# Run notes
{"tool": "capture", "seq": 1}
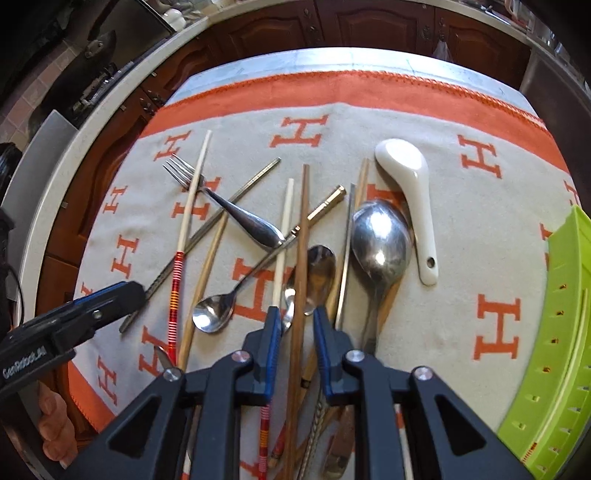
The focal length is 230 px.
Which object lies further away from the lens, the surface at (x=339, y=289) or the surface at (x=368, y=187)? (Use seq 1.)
surface at (x=368, y=187)
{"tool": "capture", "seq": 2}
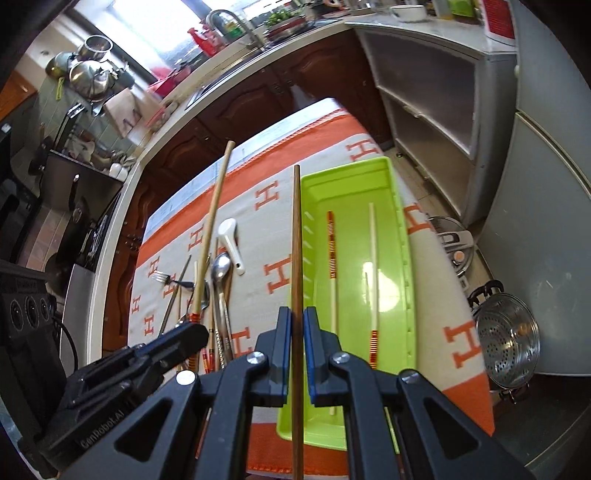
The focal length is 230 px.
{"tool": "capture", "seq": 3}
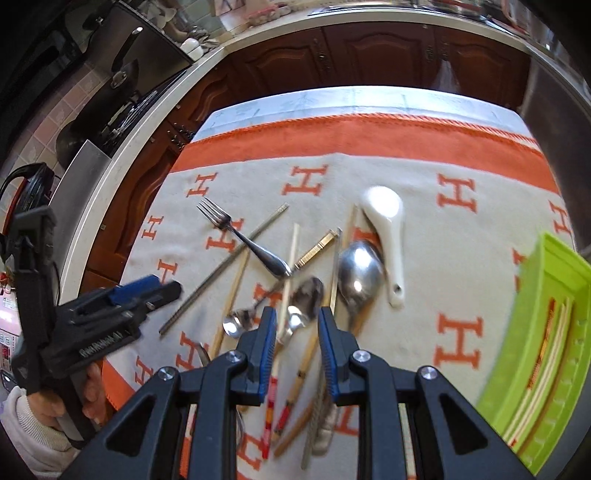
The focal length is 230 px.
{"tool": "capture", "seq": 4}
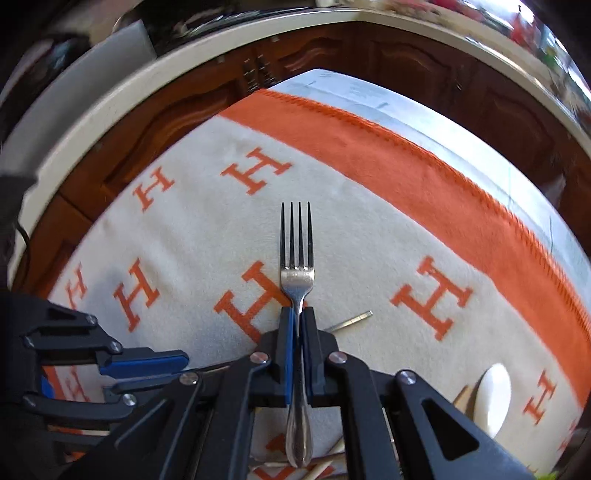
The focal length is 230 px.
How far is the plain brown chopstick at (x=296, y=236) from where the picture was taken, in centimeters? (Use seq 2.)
15.1
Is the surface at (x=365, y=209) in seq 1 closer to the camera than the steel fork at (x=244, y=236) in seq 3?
yes
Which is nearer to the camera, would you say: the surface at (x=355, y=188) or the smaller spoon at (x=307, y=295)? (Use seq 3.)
smaller spoon at (x=307, y=295)
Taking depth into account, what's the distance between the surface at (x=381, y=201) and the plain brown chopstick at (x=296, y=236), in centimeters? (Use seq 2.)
16.0
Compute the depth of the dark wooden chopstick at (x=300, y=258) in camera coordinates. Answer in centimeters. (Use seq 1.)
13.6
